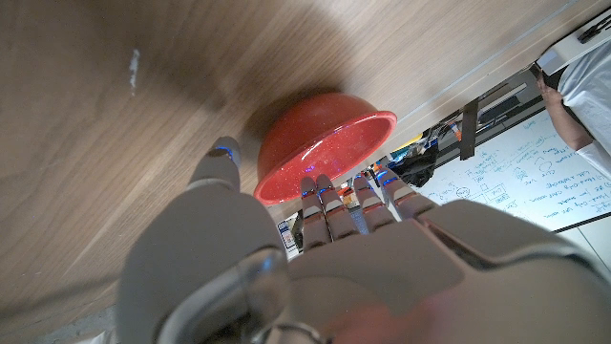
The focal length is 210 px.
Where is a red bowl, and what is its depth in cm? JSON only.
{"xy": [331, 129], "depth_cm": 15.3}
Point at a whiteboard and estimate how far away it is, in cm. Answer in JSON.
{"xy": [525, 176], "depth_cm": 161.6}
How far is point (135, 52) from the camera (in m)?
0.103
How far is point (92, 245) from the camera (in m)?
0.259
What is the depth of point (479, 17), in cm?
22.1
